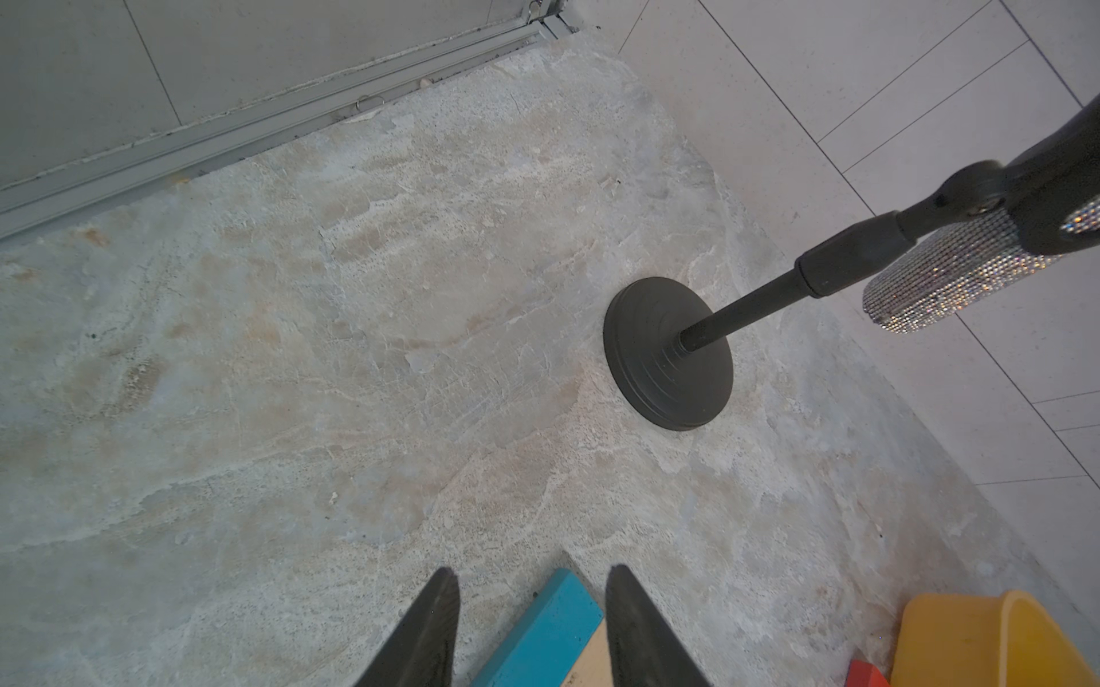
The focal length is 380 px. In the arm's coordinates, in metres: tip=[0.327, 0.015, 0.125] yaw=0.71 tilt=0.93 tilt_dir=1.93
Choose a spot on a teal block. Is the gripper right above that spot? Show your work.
Teal block: at (553, 624)
Going straight down, the gripper lands at: (439, 552)
Error right in the picture ~ 0.056 m
Error up in the picture ~ -0.031 m
Picture right, in the arm's axes = (cos(yaw), sin(yaw)) = (cos(0.71), sin(0.71)) = (0.758, 0.652)
Picture up, in the arm's axes = (-sin(yaw), cos(yaw)) = (-0.652, 0.758)
Move = error right * picture right + error up * picture up = 0.056 * (0.758, 0.652) + (-0.031) * (-0.652, 0.758) = (0.063, 0.013) m
Goal = tip + move = (0.327, 0.015) + (0.063, 0.013) = (0.390, 0.028) m
Length of the move = sqrt(0.063**2 + 0.013**2) = 0.064 m
Lined up (within 0.02 m)? 0.064 >= 0.02, so no
